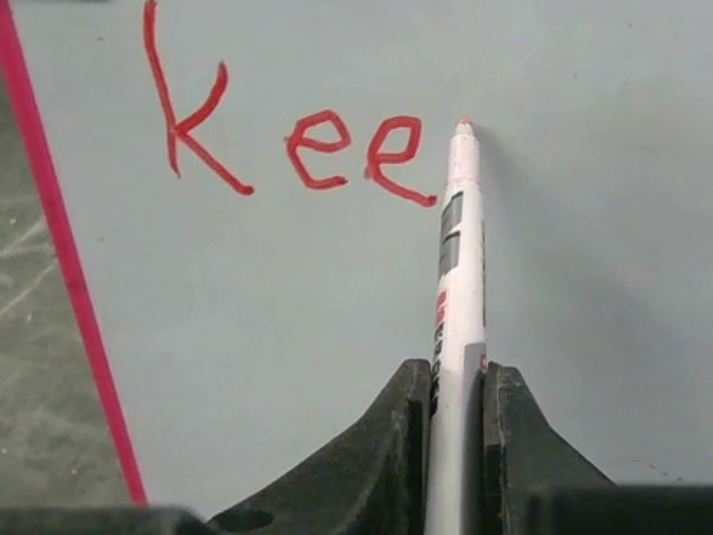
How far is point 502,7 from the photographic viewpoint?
0.192 metres

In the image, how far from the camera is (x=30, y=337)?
0.393 meters

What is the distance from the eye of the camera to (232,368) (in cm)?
27.8

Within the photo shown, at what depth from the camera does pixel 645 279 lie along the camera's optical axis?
249 millimetres

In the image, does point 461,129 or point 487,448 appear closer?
point 487,448

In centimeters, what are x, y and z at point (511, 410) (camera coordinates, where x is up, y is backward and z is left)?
(-2.2, -11.5, -2.4)

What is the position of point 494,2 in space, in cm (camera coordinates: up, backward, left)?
(6.7, -19.1, -3.5)

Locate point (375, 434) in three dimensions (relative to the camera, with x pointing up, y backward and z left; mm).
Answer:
(-24, -109, -3)

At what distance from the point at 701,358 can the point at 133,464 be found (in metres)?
0.225

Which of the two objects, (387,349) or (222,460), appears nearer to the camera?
(387,349)

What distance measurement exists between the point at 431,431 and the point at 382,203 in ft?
0.370

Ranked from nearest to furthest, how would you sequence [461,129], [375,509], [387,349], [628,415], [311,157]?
[375,509] < [461,129] < [311,157] < [387,349] < [628,415]

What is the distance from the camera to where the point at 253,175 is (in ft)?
0.746

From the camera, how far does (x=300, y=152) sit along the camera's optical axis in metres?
0.222

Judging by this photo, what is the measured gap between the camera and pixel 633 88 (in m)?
0.204

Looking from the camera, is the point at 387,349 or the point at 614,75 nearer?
the point at 614,75

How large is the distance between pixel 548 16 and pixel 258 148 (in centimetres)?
8.7

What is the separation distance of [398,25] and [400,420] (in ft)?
0.387

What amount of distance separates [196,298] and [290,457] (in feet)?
0.287

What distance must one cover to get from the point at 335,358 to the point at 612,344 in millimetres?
102

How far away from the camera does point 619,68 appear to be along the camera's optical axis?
0.658 ft

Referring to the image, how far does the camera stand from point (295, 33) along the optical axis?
7.85 inches

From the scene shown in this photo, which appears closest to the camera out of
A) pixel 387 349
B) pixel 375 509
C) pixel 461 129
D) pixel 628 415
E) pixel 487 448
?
pixel 375 509
